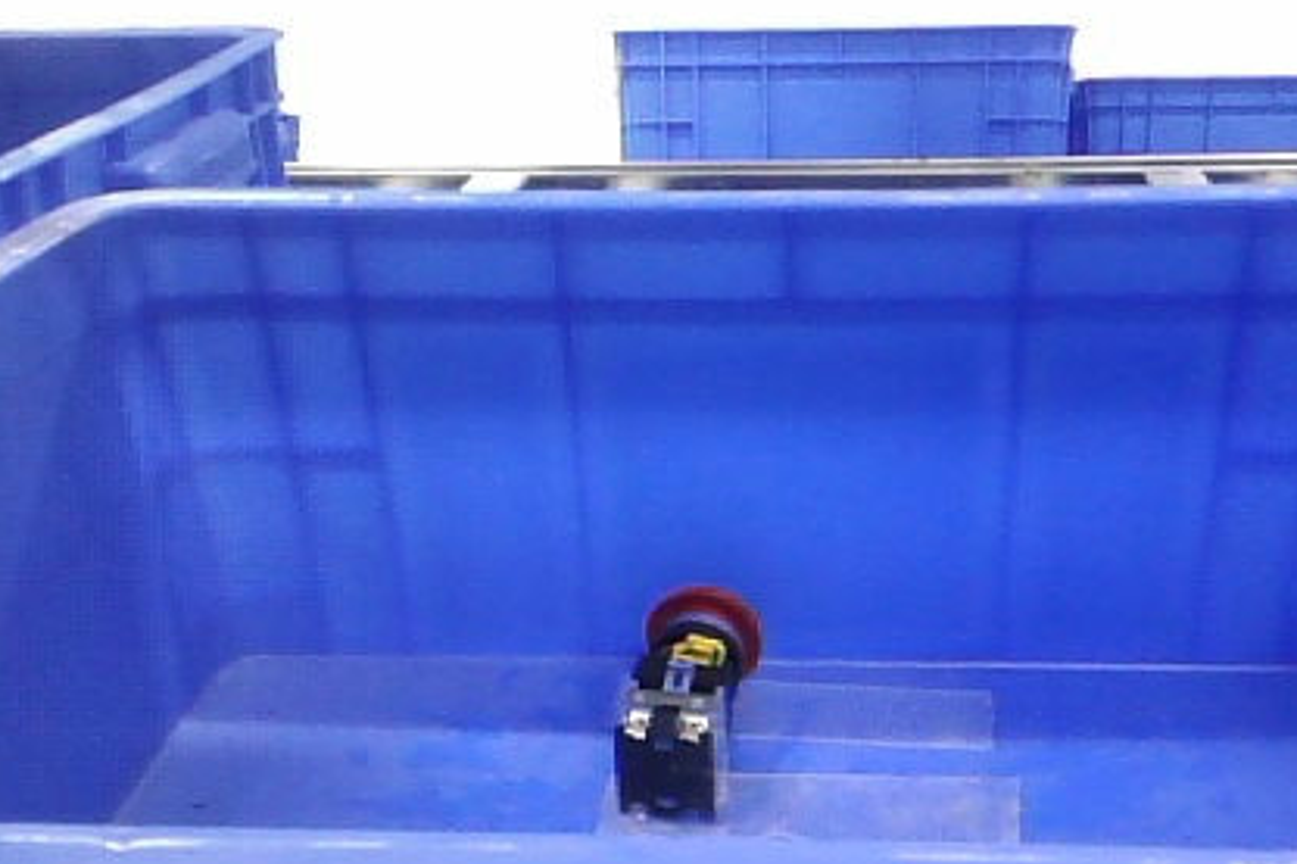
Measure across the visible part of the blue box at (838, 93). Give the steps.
Actual span ~ 41.7 cm
Endpoints: (622, 96), (1068, 90)
Span in pixels = sqrt((1068 - 622)**2 + (96 - 90)**2) = 446 px
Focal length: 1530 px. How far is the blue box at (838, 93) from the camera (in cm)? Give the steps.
Depth = focal length * actual span / span in pixels = 1530 * 41.7 / 446 = 143.1 cm
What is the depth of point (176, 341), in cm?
48.0
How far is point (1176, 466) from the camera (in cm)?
48.3
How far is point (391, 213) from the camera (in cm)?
45.8
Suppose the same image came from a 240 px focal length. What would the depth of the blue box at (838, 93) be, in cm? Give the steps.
Depth = focal length * actual span / span in pixels = 240 * 41.7 / 446 = 22.4 cm
